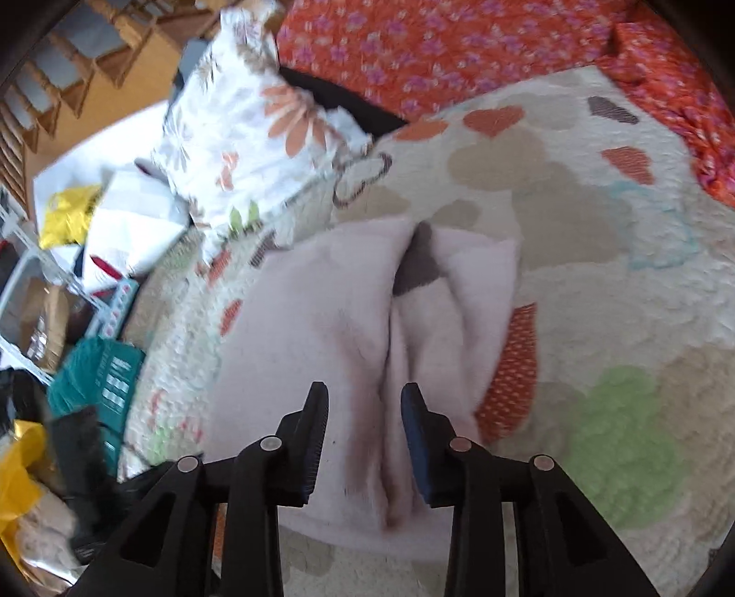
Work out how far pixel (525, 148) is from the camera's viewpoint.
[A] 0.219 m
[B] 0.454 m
A
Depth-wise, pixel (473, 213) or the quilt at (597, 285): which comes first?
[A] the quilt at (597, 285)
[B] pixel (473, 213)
A
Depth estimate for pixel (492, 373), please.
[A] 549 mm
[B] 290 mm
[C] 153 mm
C
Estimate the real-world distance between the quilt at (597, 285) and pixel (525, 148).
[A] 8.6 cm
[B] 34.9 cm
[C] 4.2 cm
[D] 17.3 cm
D
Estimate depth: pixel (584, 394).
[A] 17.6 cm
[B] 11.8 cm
B
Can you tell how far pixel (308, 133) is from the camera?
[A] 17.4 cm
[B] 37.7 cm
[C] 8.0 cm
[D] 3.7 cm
B
